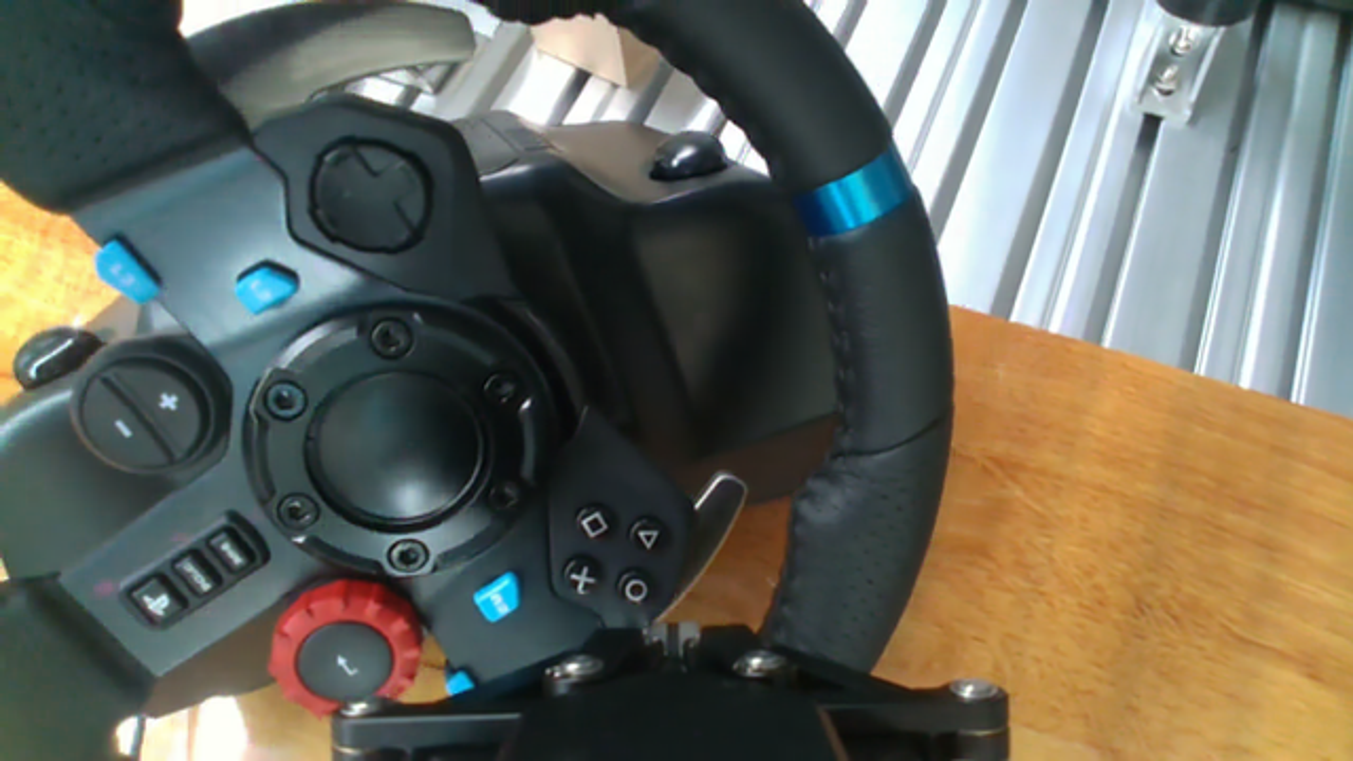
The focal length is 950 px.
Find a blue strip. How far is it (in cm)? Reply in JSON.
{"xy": [850, 201], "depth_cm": 20.0}
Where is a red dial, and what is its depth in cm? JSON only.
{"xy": [347, 647], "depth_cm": 22.7}
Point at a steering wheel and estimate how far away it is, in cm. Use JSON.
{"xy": [878, 402], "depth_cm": 22.3}
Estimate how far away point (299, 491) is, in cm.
22.4
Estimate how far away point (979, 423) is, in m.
0.400
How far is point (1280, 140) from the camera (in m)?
0.462
